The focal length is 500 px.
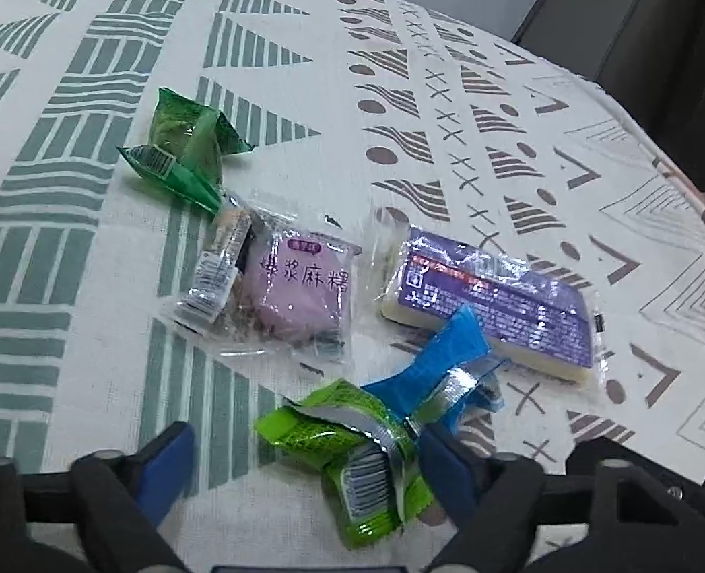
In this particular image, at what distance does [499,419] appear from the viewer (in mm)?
208

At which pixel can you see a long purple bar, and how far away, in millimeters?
(499, 302), 216 millimeters

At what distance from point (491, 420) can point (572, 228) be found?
16.5 cm

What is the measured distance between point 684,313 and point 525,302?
6.74 inches

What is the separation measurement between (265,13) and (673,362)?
382 millimetres

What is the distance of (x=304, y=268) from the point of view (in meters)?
0.180

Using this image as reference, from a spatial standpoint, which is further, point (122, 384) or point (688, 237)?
point (688, 237)

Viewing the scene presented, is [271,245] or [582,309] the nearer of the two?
[271,245]

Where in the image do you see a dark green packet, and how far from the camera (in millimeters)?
(186, 150), 197 millimeters

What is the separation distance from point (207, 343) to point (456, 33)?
40.8cm

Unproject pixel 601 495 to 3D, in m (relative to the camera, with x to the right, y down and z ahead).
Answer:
(0.047, 0.037, 0.078)

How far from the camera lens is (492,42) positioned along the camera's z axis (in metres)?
0.457

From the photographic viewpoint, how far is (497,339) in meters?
0.210

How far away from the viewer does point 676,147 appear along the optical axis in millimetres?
494

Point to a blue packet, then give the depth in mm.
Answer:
(436,371), 177 mm

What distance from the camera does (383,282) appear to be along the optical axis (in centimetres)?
21.1

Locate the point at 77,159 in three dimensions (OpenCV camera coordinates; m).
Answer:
(-0.127, -0.062, 0.204)

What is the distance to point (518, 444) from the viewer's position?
204mm

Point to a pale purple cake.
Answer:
(295, 282)

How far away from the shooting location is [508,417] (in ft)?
0.691

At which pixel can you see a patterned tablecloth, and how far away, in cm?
(448,84), 36.1 cm

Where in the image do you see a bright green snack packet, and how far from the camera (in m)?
(350, 463), 0.145 m

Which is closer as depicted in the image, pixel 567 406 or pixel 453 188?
pixel 567 406
